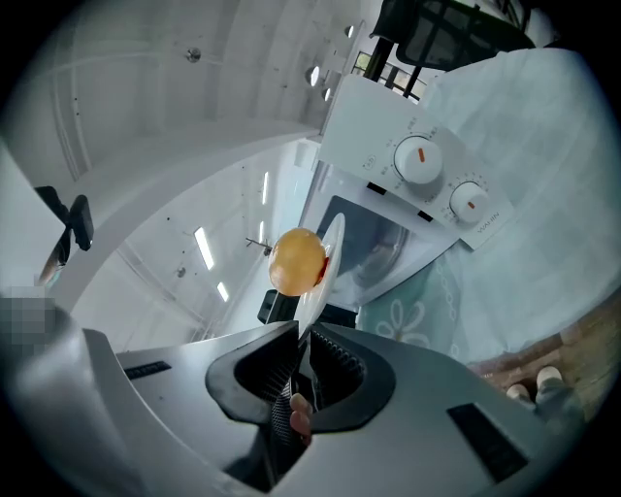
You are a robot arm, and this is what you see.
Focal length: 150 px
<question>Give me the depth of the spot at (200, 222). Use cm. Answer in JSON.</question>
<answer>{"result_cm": 303.7}</answer>
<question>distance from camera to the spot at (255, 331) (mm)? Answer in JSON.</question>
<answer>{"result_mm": 83}</answer>
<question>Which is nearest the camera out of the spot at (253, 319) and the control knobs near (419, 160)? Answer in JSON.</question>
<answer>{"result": "control knobs near (419, 160)"}</answer>
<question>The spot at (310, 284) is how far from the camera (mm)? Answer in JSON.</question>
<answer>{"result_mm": 141}</answer>
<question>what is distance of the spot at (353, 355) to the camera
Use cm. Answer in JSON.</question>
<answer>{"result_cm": 6.1}</answer>
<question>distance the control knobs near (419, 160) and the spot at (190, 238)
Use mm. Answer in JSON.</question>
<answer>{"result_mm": 3992}</answer>
